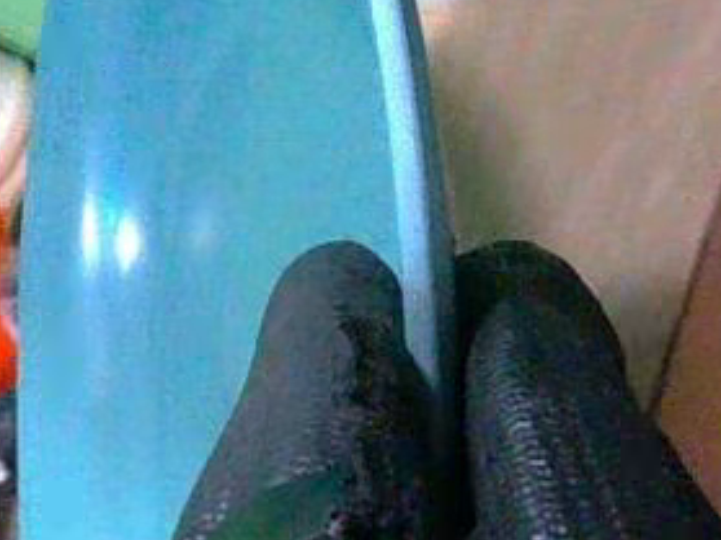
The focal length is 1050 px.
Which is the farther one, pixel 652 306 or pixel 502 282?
pixel 652 306

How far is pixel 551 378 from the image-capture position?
72mm

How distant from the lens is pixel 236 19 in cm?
18.9

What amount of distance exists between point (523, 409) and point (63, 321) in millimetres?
200

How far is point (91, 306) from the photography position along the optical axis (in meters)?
0.249

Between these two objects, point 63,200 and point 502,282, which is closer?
point 502,282

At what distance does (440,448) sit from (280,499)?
15 mm

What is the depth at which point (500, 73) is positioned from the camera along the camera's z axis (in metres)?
0.298

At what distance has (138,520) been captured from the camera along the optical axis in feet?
0.749

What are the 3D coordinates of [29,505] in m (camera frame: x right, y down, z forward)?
(-0.078, 0.055, 0.249)

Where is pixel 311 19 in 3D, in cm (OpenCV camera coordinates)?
(-0.8, -3.9, 16.0)

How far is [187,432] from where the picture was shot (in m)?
0.217

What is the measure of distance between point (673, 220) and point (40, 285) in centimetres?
15.0

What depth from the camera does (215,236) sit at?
0.678 ft

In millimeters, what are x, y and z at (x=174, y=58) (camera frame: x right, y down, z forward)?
(-39, -44, 214)

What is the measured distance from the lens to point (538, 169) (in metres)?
0.273

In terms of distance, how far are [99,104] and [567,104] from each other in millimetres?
119

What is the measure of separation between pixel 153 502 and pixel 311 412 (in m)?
0.165

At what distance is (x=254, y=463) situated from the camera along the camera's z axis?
69 millimetres

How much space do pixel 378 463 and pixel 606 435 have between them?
0.015 metres
